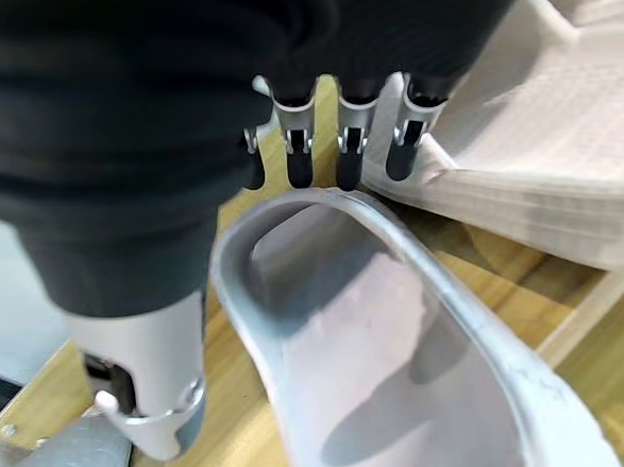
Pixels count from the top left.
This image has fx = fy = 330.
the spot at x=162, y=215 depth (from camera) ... 5 centimeters
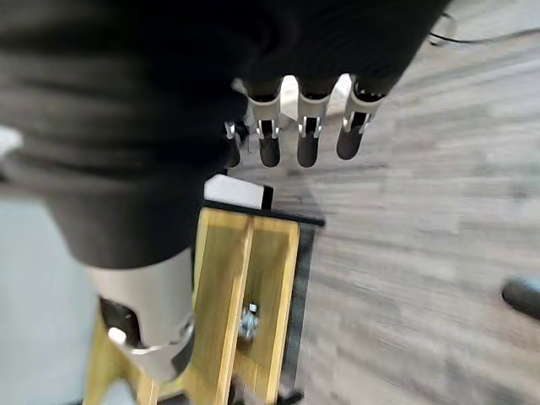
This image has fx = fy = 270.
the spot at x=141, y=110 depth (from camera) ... 5 centimeters
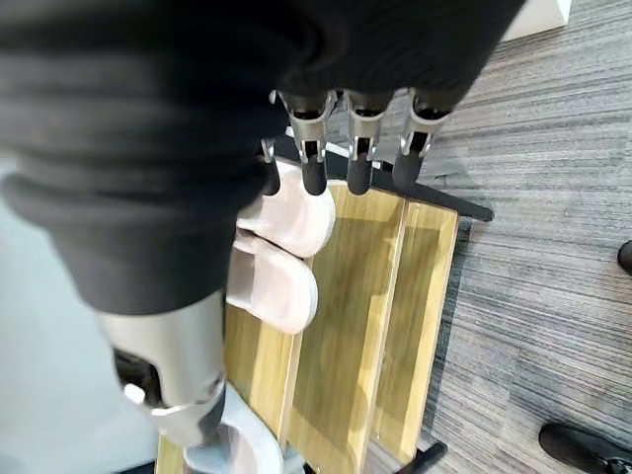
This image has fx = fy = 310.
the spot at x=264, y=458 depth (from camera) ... 34 centimeters
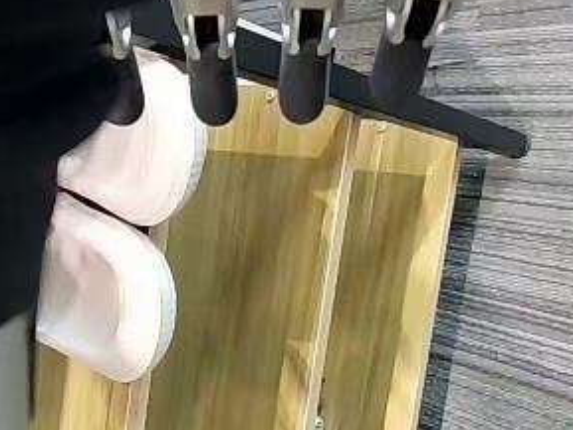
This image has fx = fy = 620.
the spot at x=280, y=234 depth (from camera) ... 50 centimeters
